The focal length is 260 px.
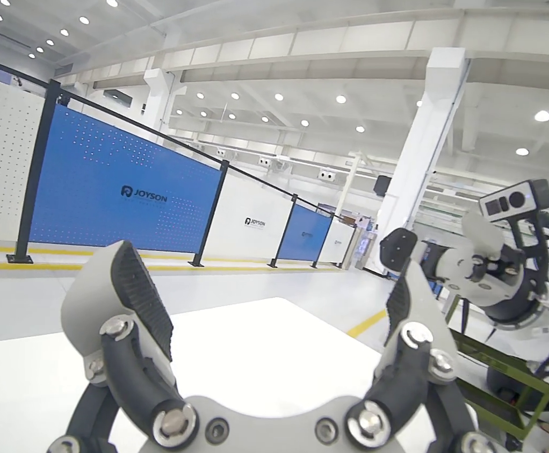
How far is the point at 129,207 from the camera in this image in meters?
2.203

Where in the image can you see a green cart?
(493,362)

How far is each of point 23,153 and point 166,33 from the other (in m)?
7.620

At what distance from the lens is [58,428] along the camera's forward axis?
0.825ft

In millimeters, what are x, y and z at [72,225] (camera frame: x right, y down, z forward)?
(-1510, -11, 1904)

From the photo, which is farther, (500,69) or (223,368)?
(500,69)

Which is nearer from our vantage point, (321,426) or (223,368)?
(321,426)

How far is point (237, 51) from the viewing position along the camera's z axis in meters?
6.428

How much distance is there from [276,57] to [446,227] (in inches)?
250.84

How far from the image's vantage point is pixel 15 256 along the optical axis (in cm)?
170.7

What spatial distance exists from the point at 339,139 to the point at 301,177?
167.1cm

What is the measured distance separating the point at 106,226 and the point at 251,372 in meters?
2.127

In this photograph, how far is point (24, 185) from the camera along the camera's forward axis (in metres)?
1.669

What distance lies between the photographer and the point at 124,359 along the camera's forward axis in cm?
8.6

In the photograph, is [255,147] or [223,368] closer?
[223,368]

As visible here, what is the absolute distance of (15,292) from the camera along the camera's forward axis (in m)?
1.432

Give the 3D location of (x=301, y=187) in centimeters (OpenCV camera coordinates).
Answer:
(86.9, -123.0, 838.5)

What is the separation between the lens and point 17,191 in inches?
65.06
